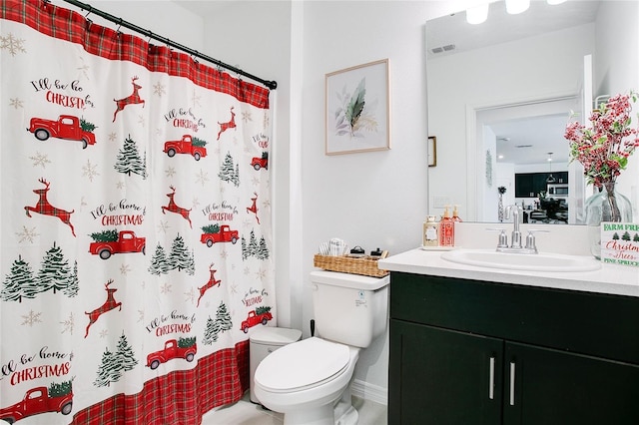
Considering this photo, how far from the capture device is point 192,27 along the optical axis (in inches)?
107

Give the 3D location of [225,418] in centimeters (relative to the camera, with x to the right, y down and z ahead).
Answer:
(-53, 116, 198)

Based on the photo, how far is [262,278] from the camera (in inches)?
91.2

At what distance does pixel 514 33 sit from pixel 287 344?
2001 millimetres

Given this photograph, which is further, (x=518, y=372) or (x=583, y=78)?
(x=583, y=78)

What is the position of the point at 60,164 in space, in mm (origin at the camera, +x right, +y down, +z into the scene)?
(-1016, -190, 1382)

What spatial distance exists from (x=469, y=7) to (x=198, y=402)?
2.53 m

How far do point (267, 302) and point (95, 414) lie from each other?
1.06 metres

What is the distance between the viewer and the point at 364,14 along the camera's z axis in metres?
2.14

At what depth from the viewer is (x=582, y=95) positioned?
1.56m

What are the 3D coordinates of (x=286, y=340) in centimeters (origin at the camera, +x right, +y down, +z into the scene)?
(-20, 75, 206)

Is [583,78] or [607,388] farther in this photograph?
[583,78]

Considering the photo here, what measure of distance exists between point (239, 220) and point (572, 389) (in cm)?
174

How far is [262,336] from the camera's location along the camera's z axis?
2119 millimetres

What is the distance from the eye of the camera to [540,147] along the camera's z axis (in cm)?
167

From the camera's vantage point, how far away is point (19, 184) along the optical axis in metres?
1.28

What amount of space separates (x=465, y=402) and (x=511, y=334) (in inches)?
12.3

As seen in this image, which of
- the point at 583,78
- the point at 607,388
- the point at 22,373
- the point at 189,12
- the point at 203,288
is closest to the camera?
the point at 607,388

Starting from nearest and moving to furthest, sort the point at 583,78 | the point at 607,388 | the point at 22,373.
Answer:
1. the point at 607,388
2. the point at 22,373
3. the point at 583,78

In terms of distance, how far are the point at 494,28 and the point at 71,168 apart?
2.04 metres

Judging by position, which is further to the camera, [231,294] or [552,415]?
[231,294]

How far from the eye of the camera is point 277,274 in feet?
7.81

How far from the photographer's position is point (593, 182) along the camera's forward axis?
4.71ft
